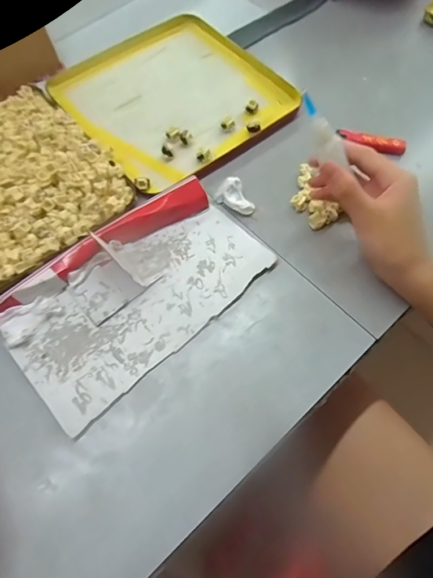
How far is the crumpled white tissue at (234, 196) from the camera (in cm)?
39.7
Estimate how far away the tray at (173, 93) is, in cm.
47.6
